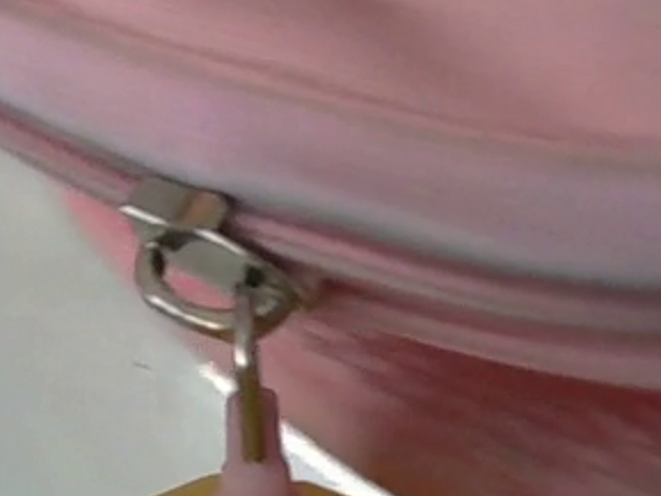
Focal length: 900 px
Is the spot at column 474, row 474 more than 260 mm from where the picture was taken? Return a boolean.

false

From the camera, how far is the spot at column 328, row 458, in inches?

5.6

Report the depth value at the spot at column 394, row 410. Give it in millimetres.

132

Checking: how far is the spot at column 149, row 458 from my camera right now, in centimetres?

16.1

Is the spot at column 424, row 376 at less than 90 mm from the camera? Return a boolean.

false

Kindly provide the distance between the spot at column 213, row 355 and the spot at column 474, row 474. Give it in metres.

0.051

